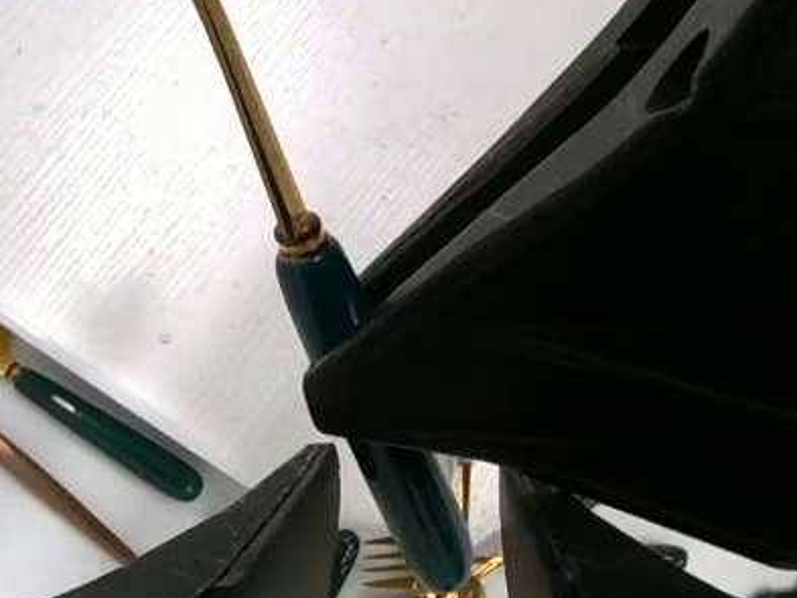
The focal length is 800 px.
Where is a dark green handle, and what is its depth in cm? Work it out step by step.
Pixel: (138, 455)
Opposite edges: (14, 371), (198, 493)
Size in the image = sqrt((198 - 14)^2 + (493 - 371)^2) = 221 px
Physical size: about 8.3 cm
Distance from the camera = focal length * physical size / size in the image = 800 * 8.3 / 221 = 30.0 cm
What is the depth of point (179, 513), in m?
0.326
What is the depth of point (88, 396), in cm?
31.2
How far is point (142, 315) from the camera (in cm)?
32.8
